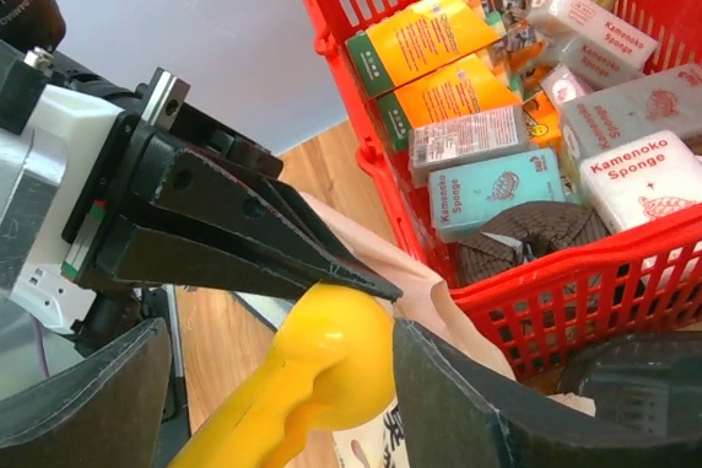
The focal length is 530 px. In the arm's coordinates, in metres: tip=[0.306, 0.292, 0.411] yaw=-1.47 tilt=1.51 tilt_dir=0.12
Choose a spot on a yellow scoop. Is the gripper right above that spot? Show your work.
Yellow scoop: pixel (319, 386)
Going straight down, the gripper lands at: (313, 389)
Gap right in the image ≈ 0.002 m
Gap up in the image ≈ 0.002 m
Image right, in the arm's axes = (cos(yaw), sin(yaw)) = (cos(-1.47), sin(-1.47)) = (0.101, -0.995)
Image up, in the arm's axes = (-sin(yaw), cos(yaw)) = (0.995, 0.101)
Move = gap right * image right + gap up * image up = 0.002 * (0.101, -0.995) + 0.002 * (0.995, 0.101) = (0.002, -0.002) m
New position = tip + move = (0.306, 0.292) + (0.002, -0.002) = (0.308, 0.290) m
Distance to move = sqrt(0.002^2 + (-0.002)^2) = 0.003 m
Lined up (within 0.02 m)? 0.003 < 0.02, so yes
